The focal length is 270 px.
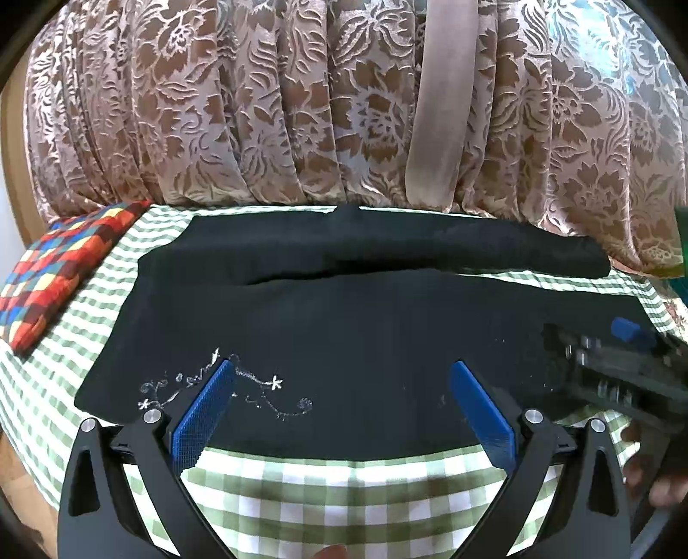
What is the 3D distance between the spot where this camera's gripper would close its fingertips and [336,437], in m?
0.081

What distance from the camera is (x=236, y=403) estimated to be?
0.182 m

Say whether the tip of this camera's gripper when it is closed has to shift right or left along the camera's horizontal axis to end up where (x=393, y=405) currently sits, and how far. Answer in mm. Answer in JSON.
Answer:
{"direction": "right", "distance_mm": 38}

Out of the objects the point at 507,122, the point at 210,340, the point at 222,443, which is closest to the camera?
the point at 222,443

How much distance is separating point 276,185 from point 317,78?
0.710 feet

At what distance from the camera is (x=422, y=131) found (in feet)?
1.210

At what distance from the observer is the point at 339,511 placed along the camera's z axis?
0.125 meters

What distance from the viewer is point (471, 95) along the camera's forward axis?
30.3 centimetres

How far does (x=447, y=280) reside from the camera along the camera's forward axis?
29.5 centimetres

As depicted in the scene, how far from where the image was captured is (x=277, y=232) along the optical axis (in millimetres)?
333

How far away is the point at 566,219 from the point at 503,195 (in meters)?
0.173

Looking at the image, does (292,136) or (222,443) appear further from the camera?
(292,136)

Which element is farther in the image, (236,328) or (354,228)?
(354,228)

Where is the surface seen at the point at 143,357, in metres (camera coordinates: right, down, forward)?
(-0.202, 0.071, 0.204)

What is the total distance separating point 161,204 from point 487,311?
67.3cm

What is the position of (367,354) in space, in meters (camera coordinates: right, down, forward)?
(0.019, 0.057, 0.221)

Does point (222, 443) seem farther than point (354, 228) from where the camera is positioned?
No

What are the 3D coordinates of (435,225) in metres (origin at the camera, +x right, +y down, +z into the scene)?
(0.135, -0.091, 0.371)

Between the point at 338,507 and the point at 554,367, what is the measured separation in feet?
0.792

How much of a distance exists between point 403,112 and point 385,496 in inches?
19.01

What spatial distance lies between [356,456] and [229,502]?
9.7 centimetres

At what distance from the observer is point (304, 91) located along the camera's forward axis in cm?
32.4

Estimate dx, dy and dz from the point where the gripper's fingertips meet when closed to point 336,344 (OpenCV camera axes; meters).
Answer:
(-0.006, 0.016, 0.098)

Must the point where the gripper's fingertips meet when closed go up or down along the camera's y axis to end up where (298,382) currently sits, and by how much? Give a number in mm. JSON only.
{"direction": "down", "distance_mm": 41}

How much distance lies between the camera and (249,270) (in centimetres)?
29.1

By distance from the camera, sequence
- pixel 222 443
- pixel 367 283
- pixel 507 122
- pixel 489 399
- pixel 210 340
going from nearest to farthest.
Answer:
pixel 489 399 → pixel 222 443 → pixel 210 340 → pixel 367 283 → pixel 507 122

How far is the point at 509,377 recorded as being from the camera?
0.200 metres
